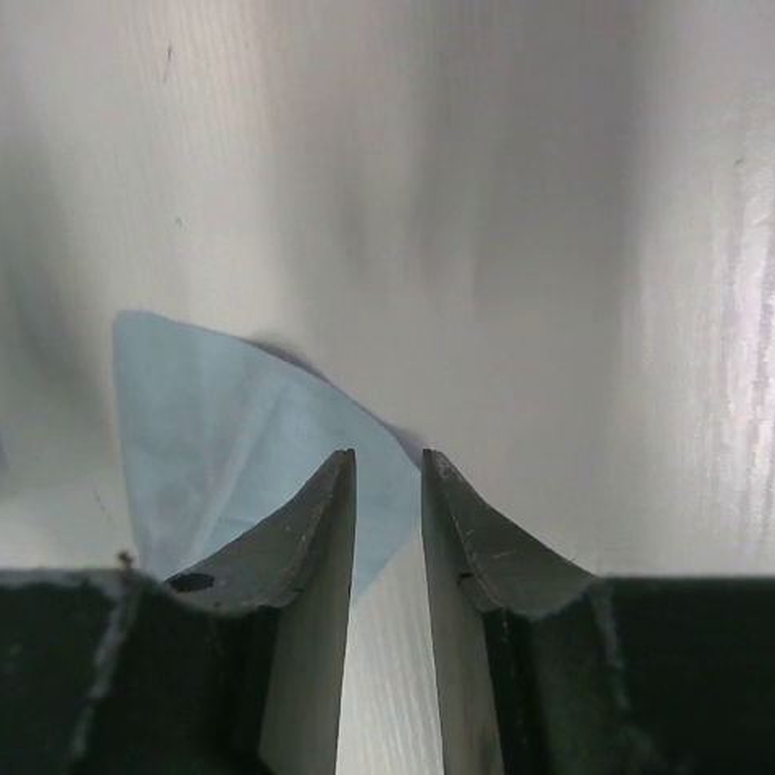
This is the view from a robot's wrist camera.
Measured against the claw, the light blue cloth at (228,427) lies left.
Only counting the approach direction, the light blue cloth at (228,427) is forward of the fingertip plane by 4.5 cm.
